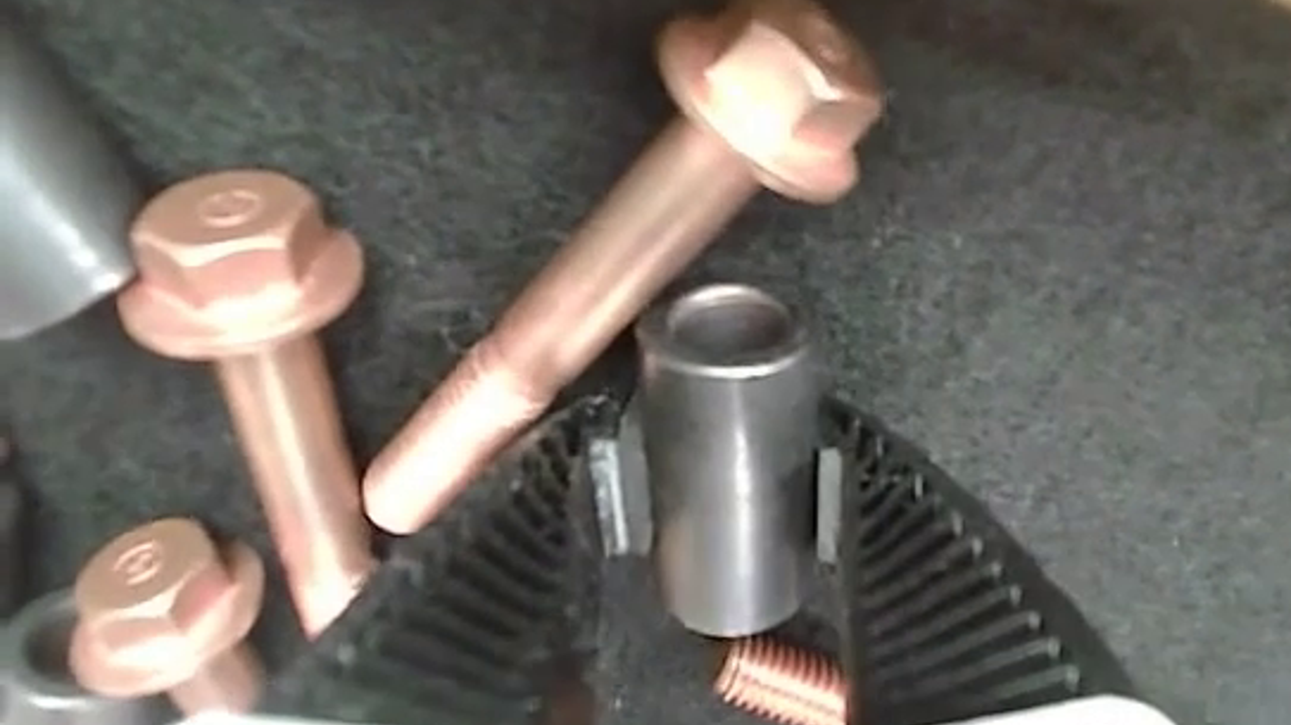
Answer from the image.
Can you estimate how wide the dark sleeve actually is?
Options: 6.5 cm | 1.8 cm | 3.4 cm
Answer: 1.8 cm
Tell me the distance from the camera to the dark sleeve.
Options: 5.7 cm | 11.4 cm
Answer: 11.4 cm
The dark sleeve — real length?
Options: 4.0 cm | 2.2 cm
Answer: 4.0 cm
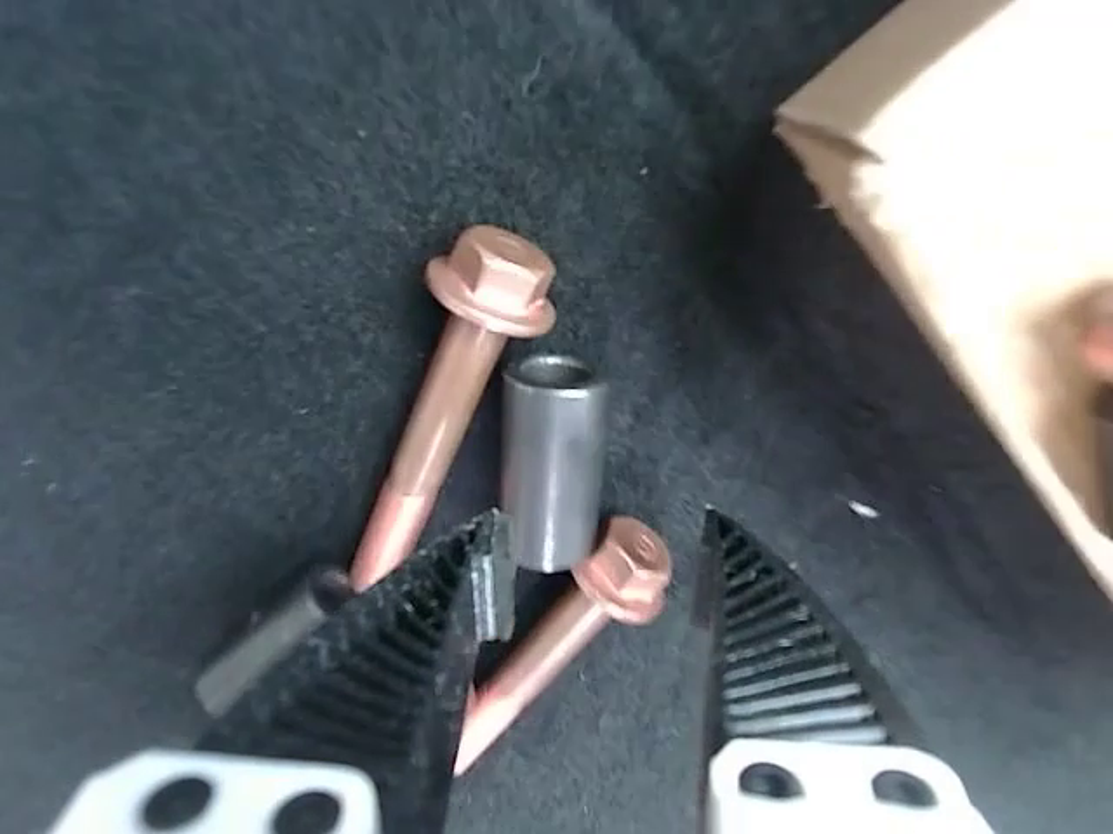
Tell me the distance from the camera to the dark sleeve.
Options: 13.9 cm | 7.7 cm
Answer: 13.9 cm
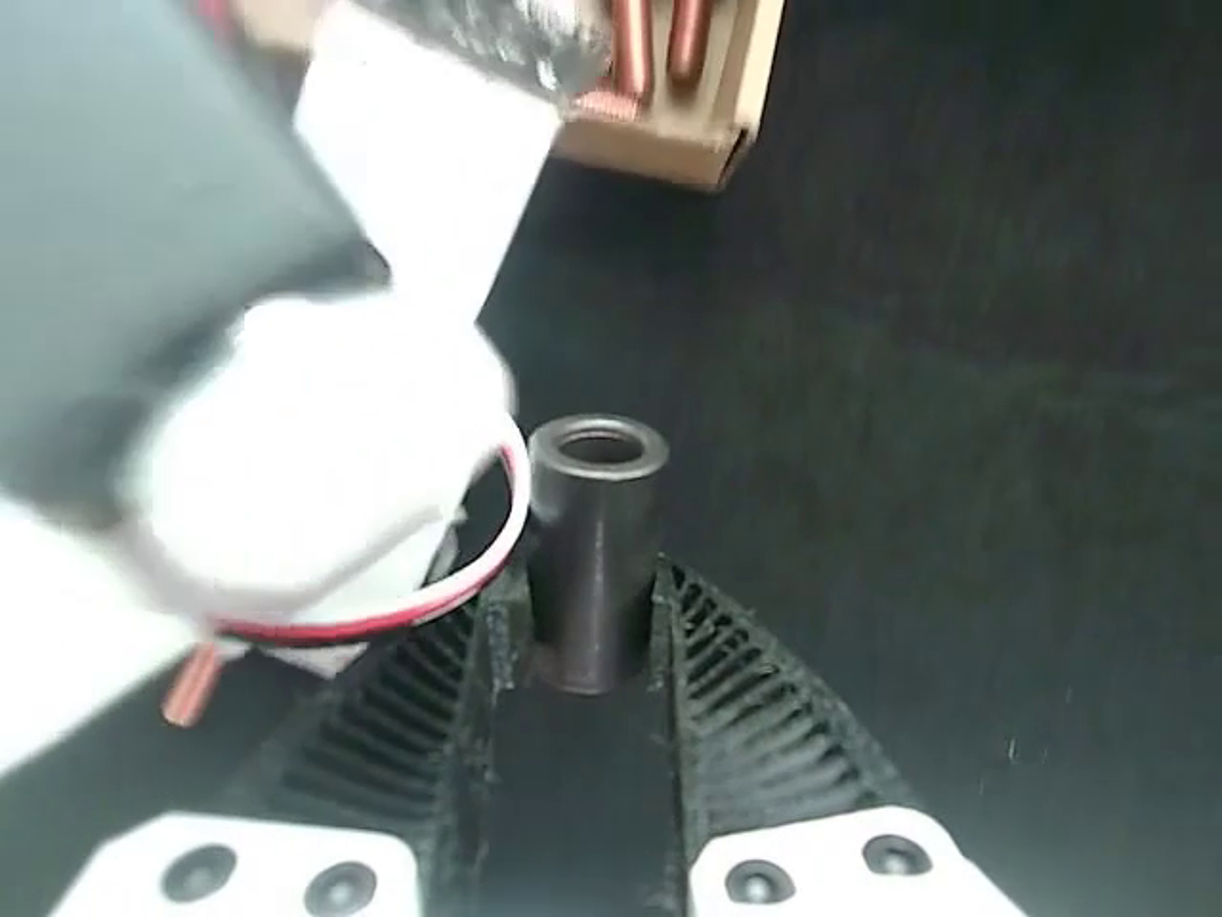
Tell me the distance from the camera to the sleeve.
Options: 5.8 cm | 11.9 cm | 24.3 cm
Answer: 11.9 cm
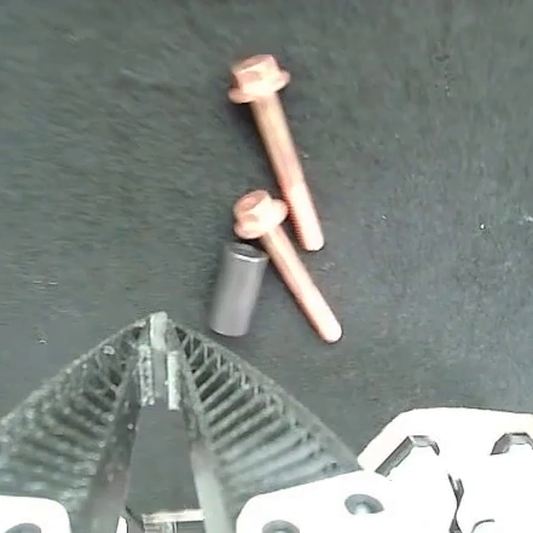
Tell me the distance from the camera to the spare sleeve.
Options: 21.1 cm | 2.7 cm | 10.6 cm | 5.4 cm
Answer: 21.1 cm
